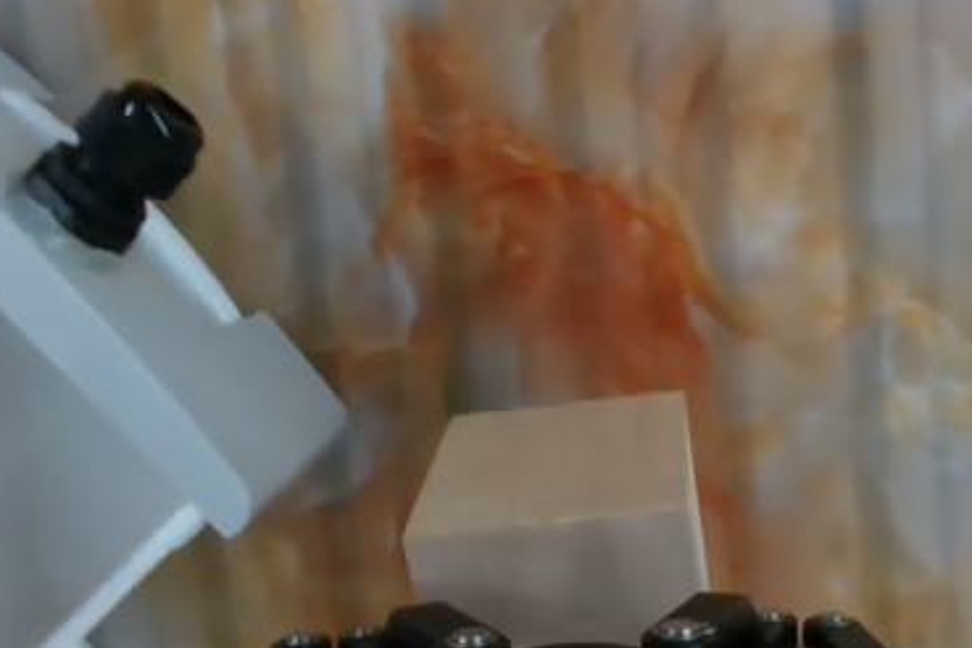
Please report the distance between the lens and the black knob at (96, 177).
That's 270 millimetres.
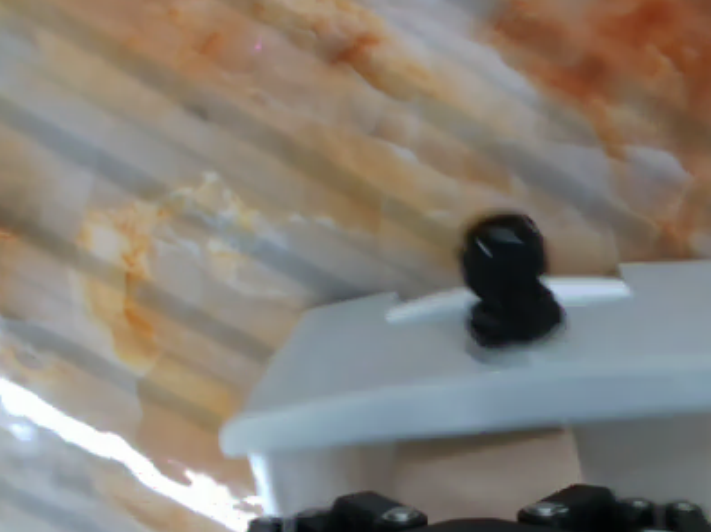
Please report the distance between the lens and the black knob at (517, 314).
That's 234 millimetres.
